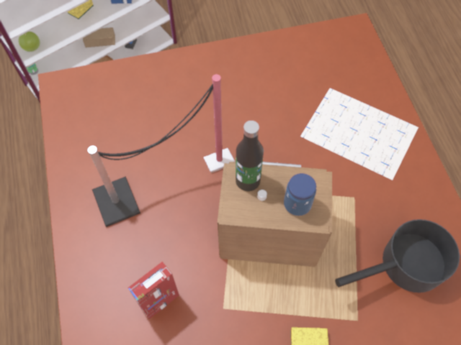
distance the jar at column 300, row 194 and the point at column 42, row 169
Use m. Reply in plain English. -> That's roughly 1.50m.
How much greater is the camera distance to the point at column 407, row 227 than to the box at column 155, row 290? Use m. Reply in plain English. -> Just about 0.19m.
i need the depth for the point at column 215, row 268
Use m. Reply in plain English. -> About 1.38m from the camera.
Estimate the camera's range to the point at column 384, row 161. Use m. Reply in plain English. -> I'd estimate 1.54m.
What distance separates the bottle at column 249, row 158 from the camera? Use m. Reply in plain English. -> Its depth is about 1.09m.
